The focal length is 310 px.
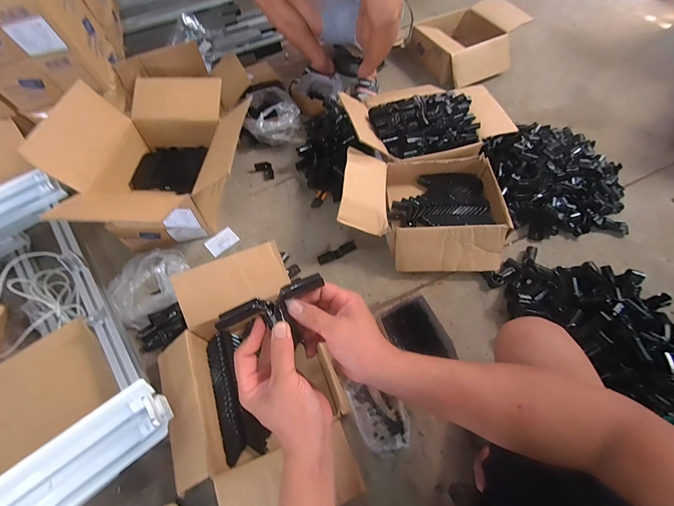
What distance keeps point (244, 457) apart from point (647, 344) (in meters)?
0.961

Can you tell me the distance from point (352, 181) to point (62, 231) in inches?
31.94

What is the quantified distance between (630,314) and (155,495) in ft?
3.874

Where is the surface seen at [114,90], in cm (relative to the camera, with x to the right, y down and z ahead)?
(-77.4, -56.6, 107.0)

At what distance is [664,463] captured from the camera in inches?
10.10

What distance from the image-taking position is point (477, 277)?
907 millimetres

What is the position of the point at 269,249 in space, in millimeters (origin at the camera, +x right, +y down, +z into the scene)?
(-171, -8, 777)

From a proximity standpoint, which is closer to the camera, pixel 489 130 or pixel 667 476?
pixel 667 476

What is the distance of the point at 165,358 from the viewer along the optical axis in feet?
2.428

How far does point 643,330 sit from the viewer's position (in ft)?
2.397

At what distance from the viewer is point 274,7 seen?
1.188m

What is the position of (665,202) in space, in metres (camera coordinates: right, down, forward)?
(1.105, -0.170, 1.034)

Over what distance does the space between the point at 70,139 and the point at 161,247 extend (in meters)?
0.353

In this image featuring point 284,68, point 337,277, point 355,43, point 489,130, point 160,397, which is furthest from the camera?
point 284,68

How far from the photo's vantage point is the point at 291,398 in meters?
0.313

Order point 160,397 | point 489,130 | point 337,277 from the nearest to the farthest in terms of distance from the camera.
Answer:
point 160,397, point 337,277, point 489,130

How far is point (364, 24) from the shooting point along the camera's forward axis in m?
1.100

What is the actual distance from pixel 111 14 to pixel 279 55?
71.6 cm

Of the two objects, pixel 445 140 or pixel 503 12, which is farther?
pixel 503 12

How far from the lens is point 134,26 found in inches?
60.70

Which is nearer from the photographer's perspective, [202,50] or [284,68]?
[202,50]

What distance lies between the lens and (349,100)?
100.5cm

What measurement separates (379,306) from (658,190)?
1060mm
